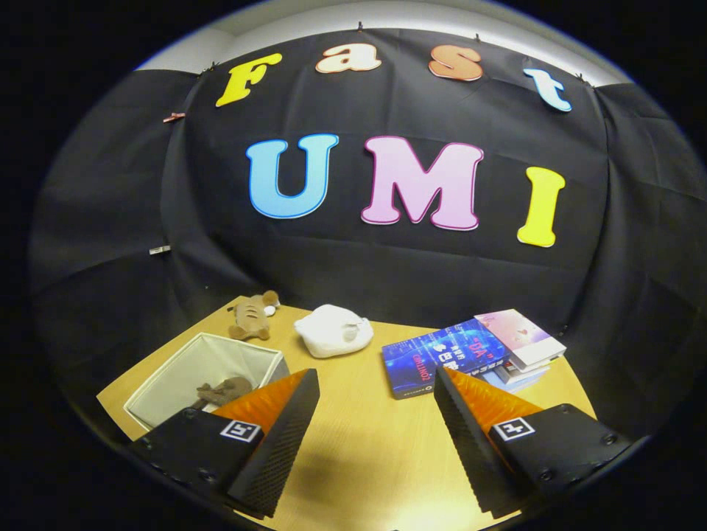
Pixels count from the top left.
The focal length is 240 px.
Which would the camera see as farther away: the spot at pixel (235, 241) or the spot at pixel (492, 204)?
It would be the spot at pixel (235, 241).
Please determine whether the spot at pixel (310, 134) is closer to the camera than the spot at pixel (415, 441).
No.
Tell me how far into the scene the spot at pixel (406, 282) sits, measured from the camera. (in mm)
I'd say 789 mm.
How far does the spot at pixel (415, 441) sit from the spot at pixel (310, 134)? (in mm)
Looks like 990 mm.
